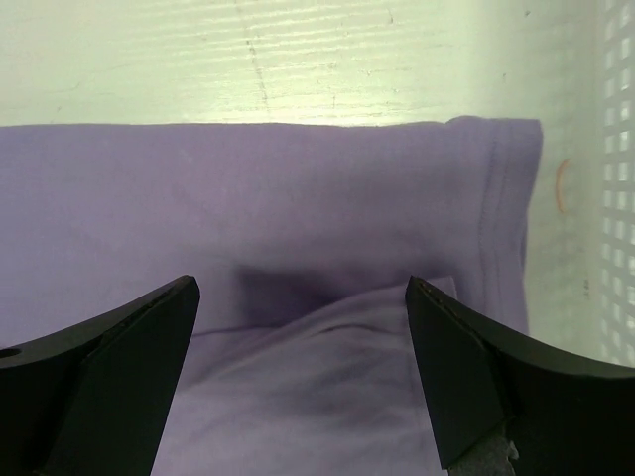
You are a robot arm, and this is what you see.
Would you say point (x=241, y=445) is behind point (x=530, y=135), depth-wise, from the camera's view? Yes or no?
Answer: yes
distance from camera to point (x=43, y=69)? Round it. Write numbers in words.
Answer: eighteen centimetres
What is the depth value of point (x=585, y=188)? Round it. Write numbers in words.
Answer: seventeen centimetres
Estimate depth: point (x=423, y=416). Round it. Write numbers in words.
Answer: nineteen centimetres
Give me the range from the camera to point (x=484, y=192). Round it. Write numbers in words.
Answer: seventeen centimetres
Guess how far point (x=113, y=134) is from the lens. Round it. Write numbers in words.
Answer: eighteen centimetres
